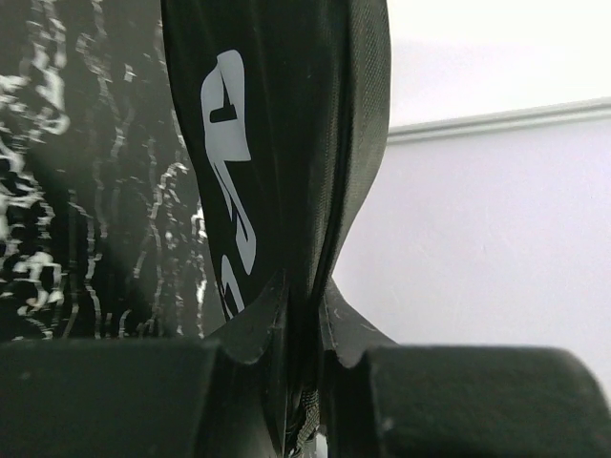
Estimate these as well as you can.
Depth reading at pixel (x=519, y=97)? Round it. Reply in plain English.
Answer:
By my estimate, pixel (x=519, y=97) is 69 cm from the camera.
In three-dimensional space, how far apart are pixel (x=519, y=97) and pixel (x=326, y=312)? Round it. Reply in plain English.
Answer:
Pixel (x=519, y=97) and pixel (x=326, y=312) sit about 77 cm from each other.
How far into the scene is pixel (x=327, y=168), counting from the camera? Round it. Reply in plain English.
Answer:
The distance from the camera to pixel (x=327, y=168) is 10 cm.
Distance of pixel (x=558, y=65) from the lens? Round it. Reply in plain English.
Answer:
The distance between the camera and pixel (x=558, y=65) comes out to 62 cm.
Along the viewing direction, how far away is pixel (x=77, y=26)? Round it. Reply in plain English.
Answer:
The camera depth at pixel (x=77, y=26) is 31 cm.
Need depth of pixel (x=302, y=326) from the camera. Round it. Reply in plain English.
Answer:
From the viewpoint of this photo, pixel (x=302, y=326) is 11 cm away.
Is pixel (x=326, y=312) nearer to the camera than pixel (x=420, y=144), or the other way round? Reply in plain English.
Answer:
Of pixel (x=420, y=144) and pixel (x=326, y=312), the one in front from the camera's view is pixel (x=326, y=312).
